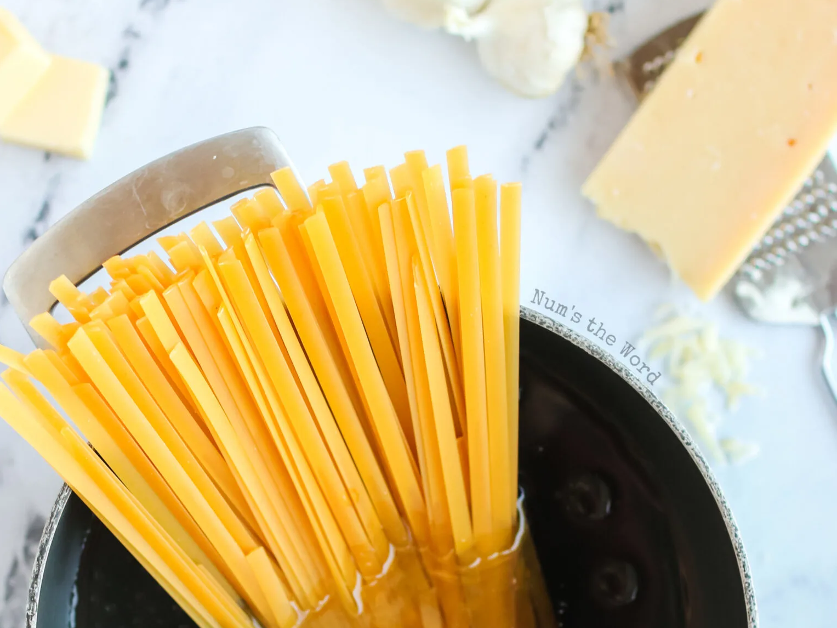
> What's the real length of the pot handle @ (140, 213), longest dimension?
Somewhere around 9.0cm.
